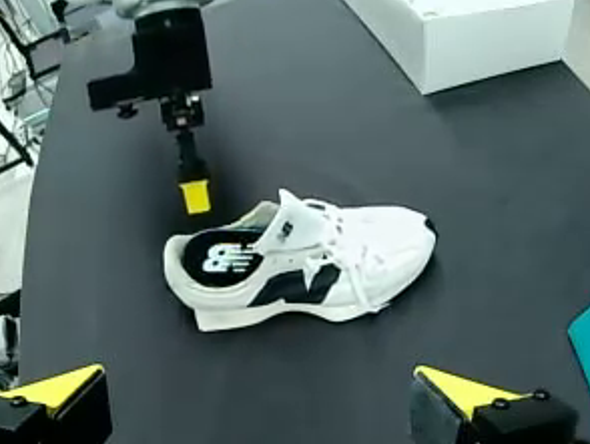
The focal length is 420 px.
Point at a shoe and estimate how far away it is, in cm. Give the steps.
Position in the image: (314, 258)
Edges: (164, 267), (434, 246)
Size in pixels = sqrt((434 - 164)^2 + (267 - 246)^2) = 271 px
Real size ≈ 28.1 cm
Distance from the camera = focal length * real size / size in pixels = 420 * 28.1 / 271 = 43.5 cm
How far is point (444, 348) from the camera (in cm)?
40.3
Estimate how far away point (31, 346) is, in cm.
51.5
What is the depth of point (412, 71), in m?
0.597
